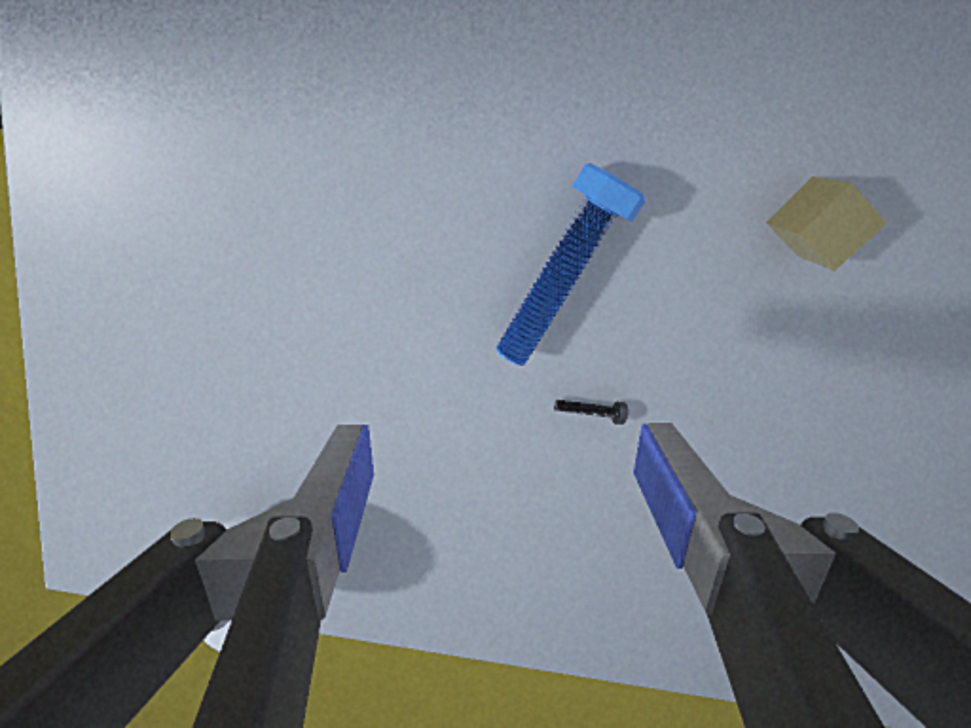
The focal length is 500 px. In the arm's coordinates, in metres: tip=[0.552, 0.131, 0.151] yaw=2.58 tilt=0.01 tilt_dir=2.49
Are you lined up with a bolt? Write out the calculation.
Bolt: at (569, 258)
Where the gripper would land: (486, 289)
Gap right in the image ≈ 0.034 m
Gap up in the image ≈ 0.018 m
Image right, in the arm's axes = (cos(yaw), sin(yaw)) = (cos(2.58), sin(2.58)) = (-0.846, 0.533)
Image up, in the arm's axes = (-sin(yaw), cos(yaw)) = (-0.533, -0.846)
Move = gap right × image right + gap up × image up = 0.034 × (-0.846, 0.533) + 0.018 × (-0.533, -0.846) = (-0.038, 0.003) m
Target = tip + move = (0.552, 0.131) + (-0.038, 0.003) = (0.514, 0.134) m
Length of the move = √((-0.038)² + 0.003²) = 0.038 m
Lined up (within 0.02 m)? 0.038 ≥ 0.02, so no
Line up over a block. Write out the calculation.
Block: at (825, 222)
Where the gripper would land: (486, 289)
Gap right in the image ≈ 0.129 m
Gap up in the image ≈ 0.033 m
Image right, in the arm's axes = (cos(yaw), sin(yaw)) = (cos(2.58), sin(2.58)) = (-0.846, 0.533)
Image up, in the arm's axes = (-sin(yaw), cos(yaw)) = (-0.533, -0.846)
Move = gap right × image right + gap up × image up = 0.129 × (-0.846, 0.533) + 0.033 × (-0.533, -0.846) = (-0.127, 0.041) m
Target = tip + move = (0.552, 0.131) + (-0.127, 0.041) = (0.425, 0.172) m
Length of the move = √((-0.127)² + 0.041²) = 0.133 m
Lined up to begin with (within 0.02 m)? 0.133 ≥ 0.02, so no
